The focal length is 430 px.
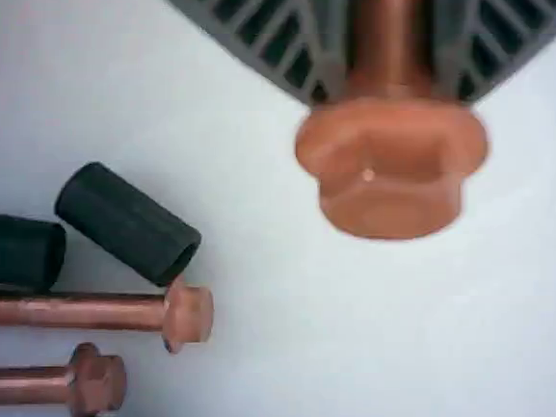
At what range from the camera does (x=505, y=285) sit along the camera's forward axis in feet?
0.886

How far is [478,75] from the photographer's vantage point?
77mm

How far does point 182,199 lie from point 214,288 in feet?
0.201

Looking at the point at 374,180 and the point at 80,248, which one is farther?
the point at 80,248

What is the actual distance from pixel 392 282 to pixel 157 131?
0.580ft

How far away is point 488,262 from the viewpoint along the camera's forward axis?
269mm

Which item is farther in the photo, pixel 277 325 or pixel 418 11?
pixel 277 325

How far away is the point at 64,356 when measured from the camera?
0.295 meters

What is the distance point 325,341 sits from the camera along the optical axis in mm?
283

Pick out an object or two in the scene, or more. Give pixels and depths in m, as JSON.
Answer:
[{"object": "copper bolt", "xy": [389, 165], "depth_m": 0.077}]

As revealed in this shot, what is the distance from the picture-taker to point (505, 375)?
0.276 m

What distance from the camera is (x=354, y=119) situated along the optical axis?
0.078 metres

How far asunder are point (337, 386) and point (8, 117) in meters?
0.275

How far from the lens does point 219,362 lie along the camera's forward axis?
0.290 meters

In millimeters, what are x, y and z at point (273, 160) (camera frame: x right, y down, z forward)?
(-3, -30, 272)

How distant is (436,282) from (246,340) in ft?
0.418

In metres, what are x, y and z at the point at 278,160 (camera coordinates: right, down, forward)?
(0.001, -0.030, 0.272)
